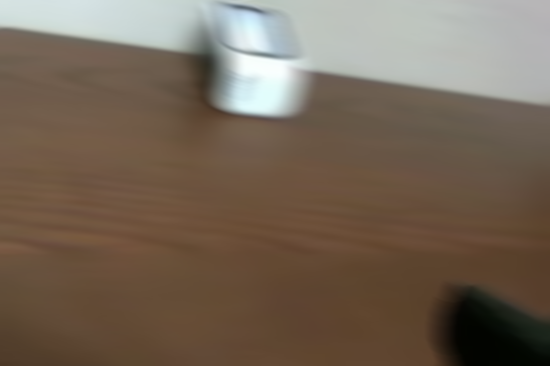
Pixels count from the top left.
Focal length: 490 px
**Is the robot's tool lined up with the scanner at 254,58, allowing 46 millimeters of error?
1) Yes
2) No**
2

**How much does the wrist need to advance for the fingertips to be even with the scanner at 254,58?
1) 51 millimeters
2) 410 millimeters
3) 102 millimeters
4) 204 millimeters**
2

